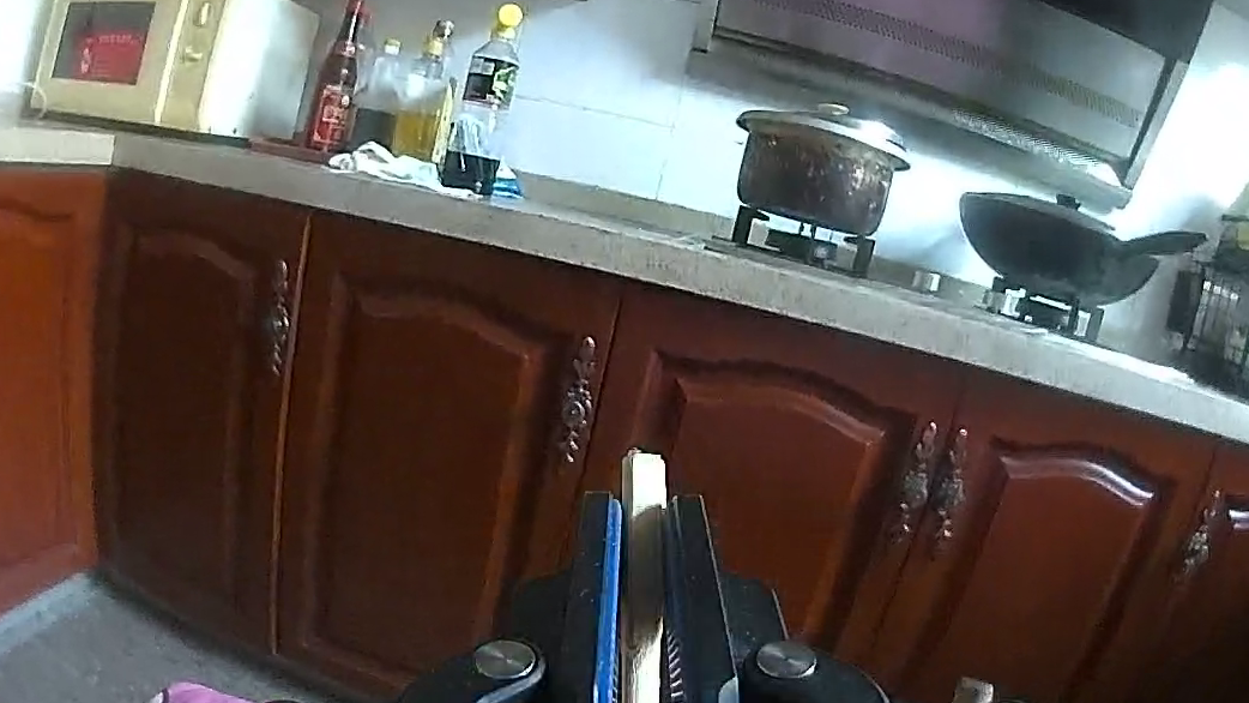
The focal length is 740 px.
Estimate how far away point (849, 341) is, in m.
0.789
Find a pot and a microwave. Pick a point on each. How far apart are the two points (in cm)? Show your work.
Pot: pixel (821, 158), depth: about 92.7 cm
Microwave: pixel (168, 44), depth: about 100.6 cm
Gap in the image plane: about 107.8 cm
Depth gap = 100.6 - 92.7 = 7.9 cm
Straight-line distance = sqrt(gap in the image plane^2 + depth gap^2) = sqrt(107.8^2 + 7.9^2) = 108.1 cm
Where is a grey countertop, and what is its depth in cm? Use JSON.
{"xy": [528, 212], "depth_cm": 79.6}
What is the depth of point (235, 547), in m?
0.938
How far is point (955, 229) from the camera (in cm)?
127.8
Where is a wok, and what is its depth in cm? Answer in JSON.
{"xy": [1067, 254], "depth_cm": 89.9}
